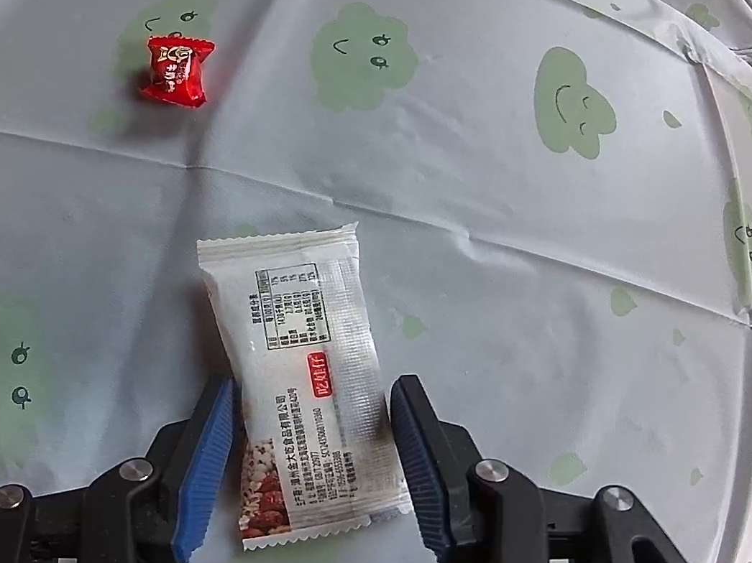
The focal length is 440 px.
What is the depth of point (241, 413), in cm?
11.6
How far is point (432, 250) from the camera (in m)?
0.143
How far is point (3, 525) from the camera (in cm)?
5.4
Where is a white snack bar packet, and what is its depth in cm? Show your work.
Pixel: (320, 462)
Edges: (242, 391), (378, 367)
Size in pixels = sqrt((378 - 242)^2 + (391 - 367)^2) = 138 px
Physical size ≈ 3.8 cm
Distance = focal length * physical size / size in pixels = 440 * 3.8 / 138 = 12.1 cm
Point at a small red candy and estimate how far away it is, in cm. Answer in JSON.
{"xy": [176, 56], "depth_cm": 15.5}
